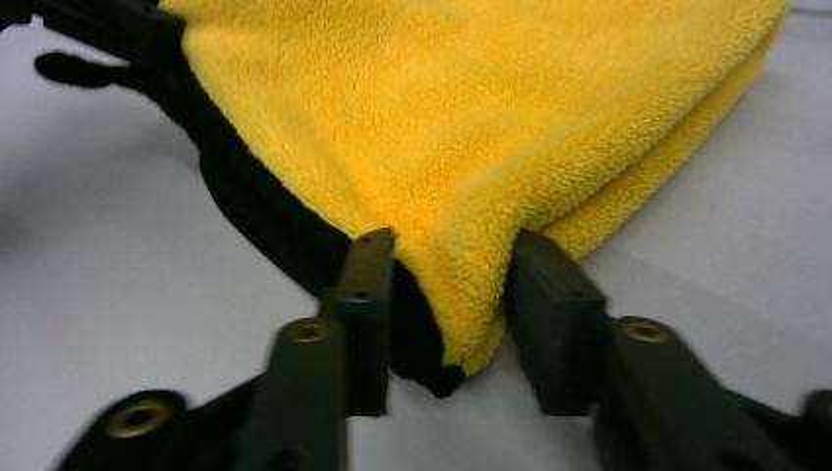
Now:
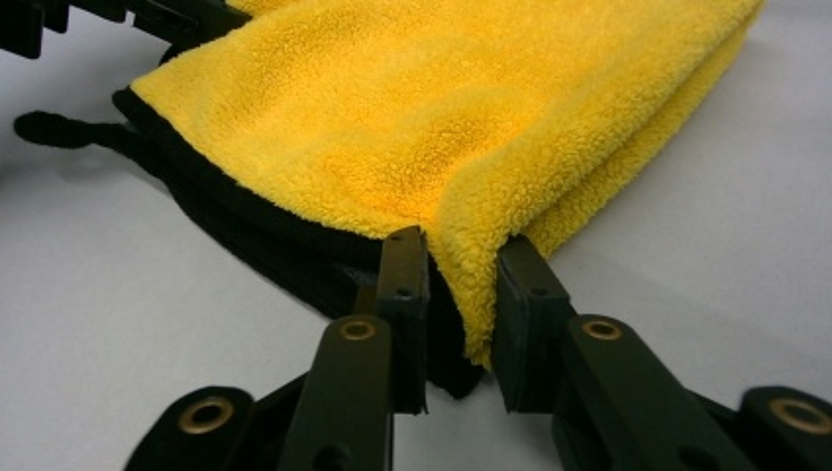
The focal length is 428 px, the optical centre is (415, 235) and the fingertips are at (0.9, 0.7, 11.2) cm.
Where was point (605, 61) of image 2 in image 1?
[608, 94]
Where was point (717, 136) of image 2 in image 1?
[734, 161]
